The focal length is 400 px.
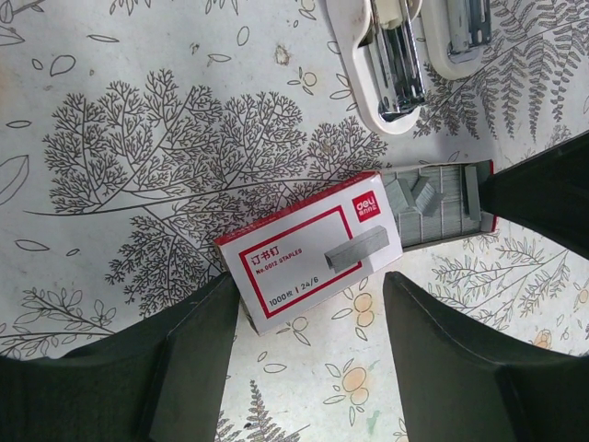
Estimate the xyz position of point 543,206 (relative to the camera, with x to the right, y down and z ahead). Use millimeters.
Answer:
(106, -6, 161)

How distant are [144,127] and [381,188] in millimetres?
90

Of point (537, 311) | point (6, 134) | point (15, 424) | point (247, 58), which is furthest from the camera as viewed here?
point (537, 311)

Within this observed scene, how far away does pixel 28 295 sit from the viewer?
130mm

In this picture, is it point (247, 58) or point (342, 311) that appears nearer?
point (247, 58)

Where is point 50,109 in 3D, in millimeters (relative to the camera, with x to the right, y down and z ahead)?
(-75, -35, 127)

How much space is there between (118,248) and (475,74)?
0.580 feet

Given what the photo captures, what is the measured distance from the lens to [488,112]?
0.194 m

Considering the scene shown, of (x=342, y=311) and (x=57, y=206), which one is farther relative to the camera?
(x=342, y=311)

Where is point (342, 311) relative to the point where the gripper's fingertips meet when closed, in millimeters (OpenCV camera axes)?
(15, 20, 26)

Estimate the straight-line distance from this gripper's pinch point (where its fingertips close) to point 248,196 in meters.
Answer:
0.038

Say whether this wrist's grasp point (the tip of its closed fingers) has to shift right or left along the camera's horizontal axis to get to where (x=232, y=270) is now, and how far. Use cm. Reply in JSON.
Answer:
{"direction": "left", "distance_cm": 2.8}

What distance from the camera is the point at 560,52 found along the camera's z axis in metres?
0.210

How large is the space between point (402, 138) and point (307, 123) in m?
0.047

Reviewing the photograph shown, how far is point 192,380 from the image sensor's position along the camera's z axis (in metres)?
0.094

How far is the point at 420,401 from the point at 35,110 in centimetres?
13.9

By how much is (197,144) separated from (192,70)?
25mm

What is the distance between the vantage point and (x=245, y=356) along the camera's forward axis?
16.0 cm

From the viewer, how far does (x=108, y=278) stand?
0.138 m

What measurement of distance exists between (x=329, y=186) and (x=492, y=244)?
104mm

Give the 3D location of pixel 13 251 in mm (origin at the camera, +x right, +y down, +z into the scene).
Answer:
(-87, 10, 127)

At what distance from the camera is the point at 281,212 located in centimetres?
15.1

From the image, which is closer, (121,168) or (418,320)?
(418,320)

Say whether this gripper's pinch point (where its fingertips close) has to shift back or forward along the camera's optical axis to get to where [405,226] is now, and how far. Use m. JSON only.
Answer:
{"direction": "forward", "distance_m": 0.030}

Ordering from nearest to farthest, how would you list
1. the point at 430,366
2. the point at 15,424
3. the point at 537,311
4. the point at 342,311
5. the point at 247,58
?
the point at 15,424, the point at 430,366, the point at 247,58, the point at 342,311, the point at 537,311

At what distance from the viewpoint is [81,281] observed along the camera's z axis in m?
0.135

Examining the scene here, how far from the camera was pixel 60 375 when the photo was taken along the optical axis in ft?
0.153
